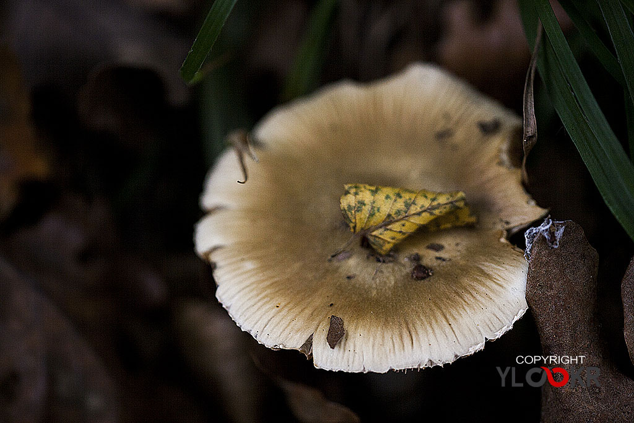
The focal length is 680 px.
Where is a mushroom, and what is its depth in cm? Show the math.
Location: (357, 280)
Edges: (215, 274), (519, 178)
Span in the image = sqrt((519 - 215)^2 + (274 - 178)^2) = 319 px
Real span: about 7.5 cm
Depth = focal length * real span / span in the image = 680 * 7.5 / 319 = 16.0 cm
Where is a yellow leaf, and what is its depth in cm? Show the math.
Location: (399, 212)
Edges: (342, 212), (469, 212)
Span in the image = 469 - 342 = 127 px
Real span: about 2.8 cm
Depth = focal length * real span / span in the image = 680 * 2.8 / 127 = 15.0 cm
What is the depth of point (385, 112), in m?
0.186
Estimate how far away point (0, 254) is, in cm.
18.4
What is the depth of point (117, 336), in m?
0.187
